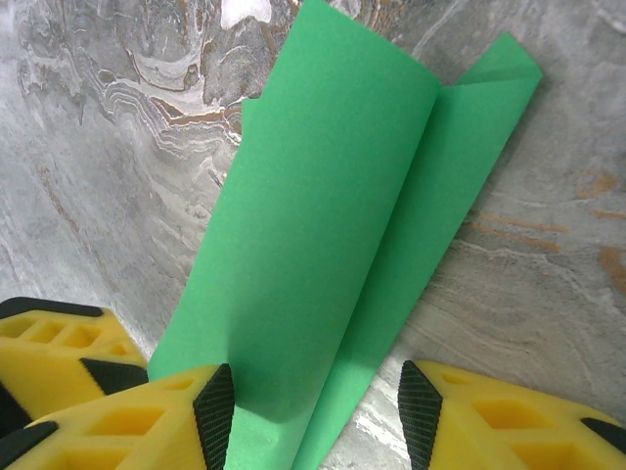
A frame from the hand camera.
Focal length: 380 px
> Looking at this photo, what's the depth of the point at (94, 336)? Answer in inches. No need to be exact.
5
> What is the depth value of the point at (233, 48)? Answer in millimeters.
112
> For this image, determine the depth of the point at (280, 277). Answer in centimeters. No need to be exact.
8
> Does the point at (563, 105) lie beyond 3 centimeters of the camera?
Yes.
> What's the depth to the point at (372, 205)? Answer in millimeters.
73
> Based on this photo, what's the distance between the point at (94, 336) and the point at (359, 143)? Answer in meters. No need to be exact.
0.12
